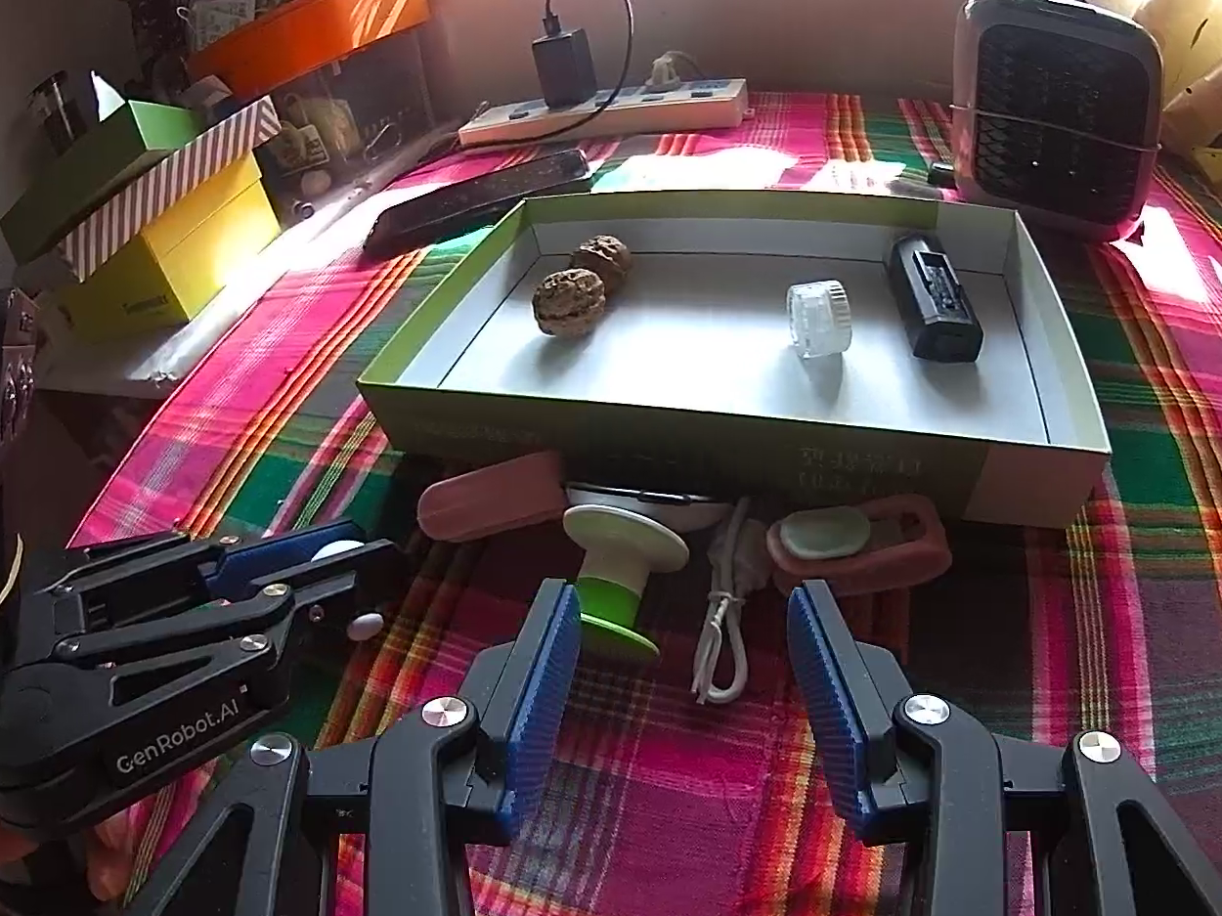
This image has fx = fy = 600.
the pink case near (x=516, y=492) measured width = 1.9 cm.
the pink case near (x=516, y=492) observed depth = 17.0 cm.
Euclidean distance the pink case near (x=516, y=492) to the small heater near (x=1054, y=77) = 30.9 cm.
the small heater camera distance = 21.4 cm.
